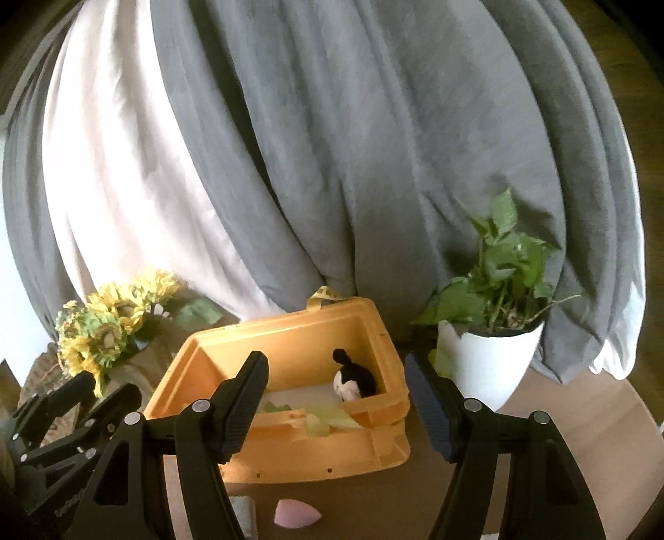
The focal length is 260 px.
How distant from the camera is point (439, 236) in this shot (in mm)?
389

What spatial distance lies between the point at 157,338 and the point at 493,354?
0.463m

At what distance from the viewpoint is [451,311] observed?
0.682 ft

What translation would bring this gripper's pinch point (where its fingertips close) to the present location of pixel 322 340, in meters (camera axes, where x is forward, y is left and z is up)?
(0.231, 0.020, -0.043)

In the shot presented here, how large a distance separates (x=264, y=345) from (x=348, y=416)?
214mm

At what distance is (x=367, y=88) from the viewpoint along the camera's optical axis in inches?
8.63

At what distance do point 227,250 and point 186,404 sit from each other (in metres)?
0.280

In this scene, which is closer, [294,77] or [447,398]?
[447,398]

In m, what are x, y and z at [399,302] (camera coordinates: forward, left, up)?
(0.371, -0.094, -0.025)

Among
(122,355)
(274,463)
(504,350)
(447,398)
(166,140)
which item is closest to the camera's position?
(447,398)

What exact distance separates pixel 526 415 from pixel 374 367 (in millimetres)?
237

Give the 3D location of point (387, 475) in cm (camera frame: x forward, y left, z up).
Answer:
(23.8, -6.2, -22.5)

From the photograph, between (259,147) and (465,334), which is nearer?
(465,334)

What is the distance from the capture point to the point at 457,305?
20.9cm

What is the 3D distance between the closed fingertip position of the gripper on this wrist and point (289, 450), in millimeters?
177

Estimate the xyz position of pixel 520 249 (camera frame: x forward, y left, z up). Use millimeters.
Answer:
(185, -165, 32)

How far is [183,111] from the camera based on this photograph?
29.0 centimetres

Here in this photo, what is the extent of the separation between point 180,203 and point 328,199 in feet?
0.841

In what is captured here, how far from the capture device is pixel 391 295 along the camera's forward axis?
365mm

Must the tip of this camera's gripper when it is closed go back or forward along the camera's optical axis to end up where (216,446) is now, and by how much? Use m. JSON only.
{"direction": "back", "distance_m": 0.070}

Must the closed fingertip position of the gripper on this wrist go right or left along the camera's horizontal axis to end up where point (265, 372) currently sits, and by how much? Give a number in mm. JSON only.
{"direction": "left", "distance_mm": 33}

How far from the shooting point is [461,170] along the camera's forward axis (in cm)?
28.0

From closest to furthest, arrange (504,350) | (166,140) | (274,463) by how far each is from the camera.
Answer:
1. (504,350)
2. (274,463)
3. (166,140)

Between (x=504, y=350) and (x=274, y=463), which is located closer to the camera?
(x=504, y=350)

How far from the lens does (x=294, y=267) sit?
379mm

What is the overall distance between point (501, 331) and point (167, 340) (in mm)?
474

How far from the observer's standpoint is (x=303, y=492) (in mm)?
233
